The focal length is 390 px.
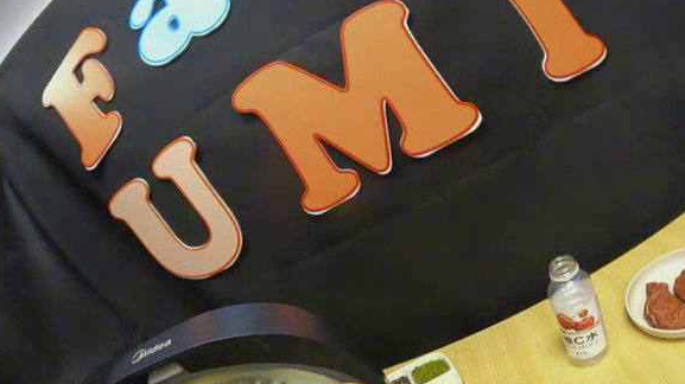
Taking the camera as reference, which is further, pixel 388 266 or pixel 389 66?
pixel 388 266

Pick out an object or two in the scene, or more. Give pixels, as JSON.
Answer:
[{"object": "white plate", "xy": [684, 292]}, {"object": "clear bottle", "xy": [576, 309]}]

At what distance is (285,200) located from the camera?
0.721m

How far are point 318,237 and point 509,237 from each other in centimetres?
37.4

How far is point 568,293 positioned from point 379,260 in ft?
1.253

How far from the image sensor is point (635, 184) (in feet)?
2.040

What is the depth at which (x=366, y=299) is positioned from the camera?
75.2cm

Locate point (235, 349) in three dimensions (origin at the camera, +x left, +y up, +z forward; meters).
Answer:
(0.058, -0.098, 0.187)

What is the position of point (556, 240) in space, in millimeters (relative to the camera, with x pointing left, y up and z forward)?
(-427, -98, 666)

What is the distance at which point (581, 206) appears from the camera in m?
0.648

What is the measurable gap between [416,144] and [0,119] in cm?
117.7

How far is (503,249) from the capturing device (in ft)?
2.251

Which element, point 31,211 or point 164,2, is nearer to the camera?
point 164,2

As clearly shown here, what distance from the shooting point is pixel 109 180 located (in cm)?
78.0

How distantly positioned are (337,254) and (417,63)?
435 mm

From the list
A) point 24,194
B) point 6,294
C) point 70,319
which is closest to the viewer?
point 6,294

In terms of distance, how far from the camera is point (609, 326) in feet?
1.549

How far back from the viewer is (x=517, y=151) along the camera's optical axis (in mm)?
648
